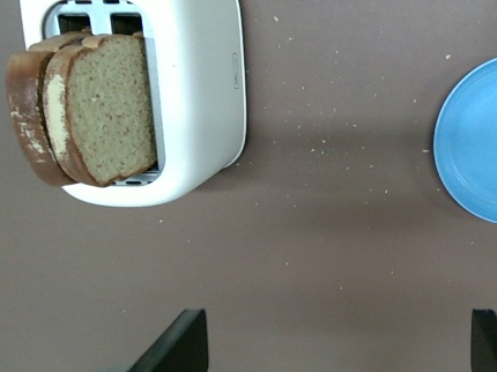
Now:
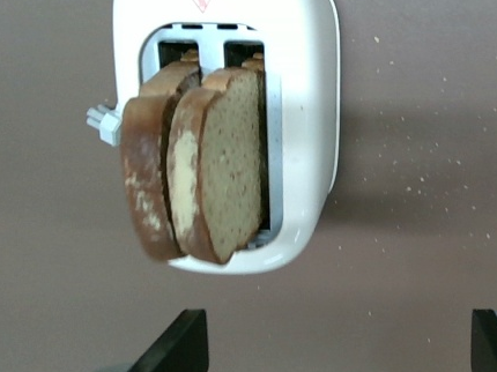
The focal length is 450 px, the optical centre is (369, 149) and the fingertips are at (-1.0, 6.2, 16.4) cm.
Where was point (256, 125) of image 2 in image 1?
[141, 81]
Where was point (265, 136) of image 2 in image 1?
[149, 91]
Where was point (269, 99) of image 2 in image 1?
[149, 60]
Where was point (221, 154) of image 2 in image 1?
[93, 96]
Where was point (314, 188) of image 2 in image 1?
[195, 133]
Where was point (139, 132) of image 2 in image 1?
[20, 76]
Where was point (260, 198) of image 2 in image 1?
[149, 142]
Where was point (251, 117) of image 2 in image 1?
[133, 73]
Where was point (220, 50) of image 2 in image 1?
[107, 20]
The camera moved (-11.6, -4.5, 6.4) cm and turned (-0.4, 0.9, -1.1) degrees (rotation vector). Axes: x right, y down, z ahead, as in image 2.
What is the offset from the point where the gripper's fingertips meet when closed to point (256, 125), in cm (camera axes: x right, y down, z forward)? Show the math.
In image 1: (141, 81)
Lens distortion: small
Without the rotation = (141, 81) rotated by (0.4, -0.9, 1.1) degrees = (133, 73)
Shift in x = 133 - 256 = -123 px
Pixels from centre = 133 - 369 = -236 px
Depth = (focal length * move right - pixels from centre * move ahead) / shift = (450 * (-11.6) - (-236) * 6.4) / (-123) = (-5220 - (-1510.4)) / (-123) = -3709.6 / (-123) = 30.2 cm
Right of the camera = (x - centre x) * depth / focal length = (256 - 369) * 30.2 / 450 = -7.6 cm
Down from the camera = (y - centre y) * depth / focal length = (125 - 149) * 30.2 / 450 = -1.6 cm
From the fingertips = (right, down, depth) - fingertips = (-7.6, -1.6, 30.2) - (-1.0, 6.2, 16.4) = (-6.6, -7.8, 13.8) cm
Would closing now pinch that exact spot? no
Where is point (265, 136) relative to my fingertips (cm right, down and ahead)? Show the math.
In image 1: (149, 91)
Lens distortion: small
Without the rotation = (149, 91) rotated by (0.4, -0.9, 1.1) degrees = (141, 83)
Shift in x = 141 - 265 = -124 px
Pixels from centre = 141 - 369 = -228 px
Depth = (focal length * move right - pixels from centre * move ahead) / shift = (450 * (-11.6) - (-228) * 6.4) / (-124) = (-5220 - (-1459.2)) / (-124) = -3760.8 / (-124) = 30.3 cm
Right of the camera = (x - centre x) * depth / focal length = (265 - 369) * 30.3 / 450 = -7.0 cm
Down from the camera = (y - centre y) * depth / focal length = (136 - 149) * 30.3 / 450 = -0.9 cm
From the fingertips = (right, down, depth) - fingertips = (-7.0, -0.9, 30.3) - (-1.0, 6.2, 16.4) = (-6.0, -7.1, 13.9) cm
Would closing now pinch that exact spot? no
